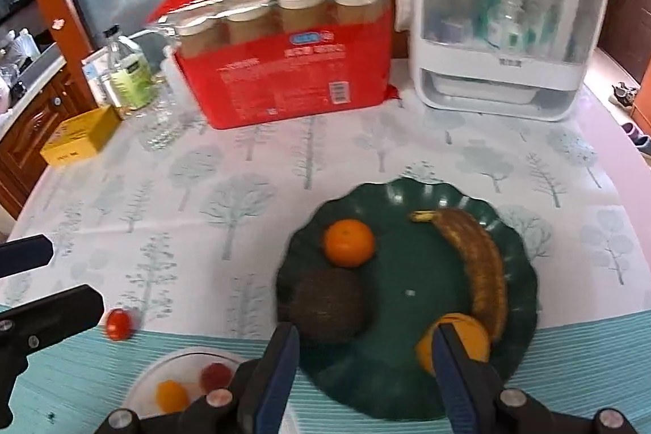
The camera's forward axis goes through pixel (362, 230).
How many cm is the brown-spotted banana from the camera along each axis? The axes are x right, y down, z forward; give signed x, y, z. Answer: 10.1, 2.1, 29.9
